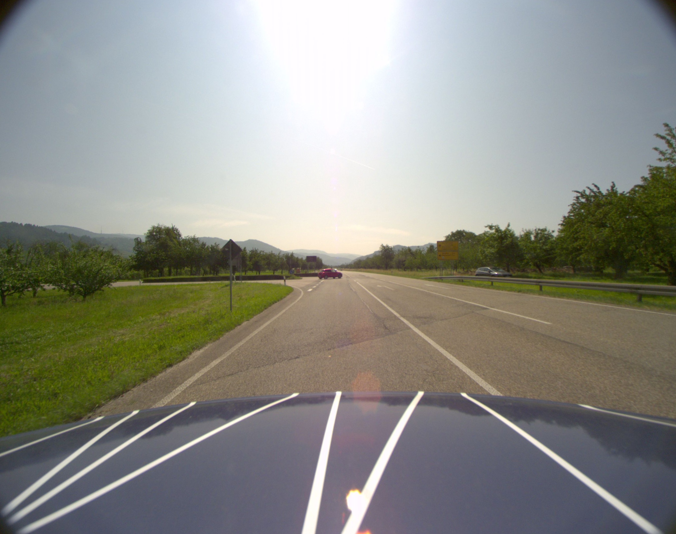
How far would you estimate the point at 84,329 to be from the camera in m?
8.23

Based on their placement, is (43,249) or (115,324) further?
(43,249)

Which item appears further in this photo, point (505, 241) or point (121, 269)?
point (505, 241)

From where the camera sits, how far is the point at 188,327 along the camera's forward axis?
7565 millimetres

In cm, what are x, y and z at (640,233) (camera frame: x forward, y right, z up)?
(1289, 1614, 177)

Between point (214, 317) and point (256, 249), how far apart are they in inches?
2933

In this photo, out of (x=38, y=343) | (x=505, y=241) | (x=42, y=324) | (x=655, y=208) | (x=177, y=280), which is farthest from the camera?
(x=177, y=280)

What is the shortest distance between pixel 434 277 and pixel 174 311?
27.5 meters

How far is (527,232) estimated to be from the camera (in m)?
28.6

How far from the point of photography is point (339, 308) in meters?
10.1

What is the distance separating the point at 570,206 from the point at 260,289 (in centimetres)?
2970

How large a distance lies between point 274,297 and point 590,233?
1875 centimetres

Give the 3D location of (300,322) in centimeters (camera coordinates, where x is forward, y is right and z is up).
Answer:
(771, -120, -177)

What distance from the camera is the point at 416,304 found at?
10.7 m

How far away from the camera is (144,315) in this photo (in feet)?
35.7

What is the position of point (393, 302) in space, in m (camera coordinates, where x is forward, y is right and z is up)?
(11.52, 2.64, -1.71)

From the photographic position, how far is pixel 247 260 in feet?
207

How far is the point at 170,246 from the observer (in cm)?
6331

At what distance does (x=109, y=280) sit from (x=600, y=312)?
25.6 metres

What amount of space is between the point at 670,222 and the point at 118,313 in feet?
82.9

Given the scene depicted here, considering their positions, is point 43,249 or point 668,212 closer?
point 668,212

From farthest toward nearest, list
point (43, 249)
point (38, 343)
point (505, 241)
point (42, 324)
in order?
point (505, 241) → point (43, 249) → point (42, 324) → point (38, 343)

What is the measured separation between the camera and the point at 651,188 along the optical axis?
1263cm
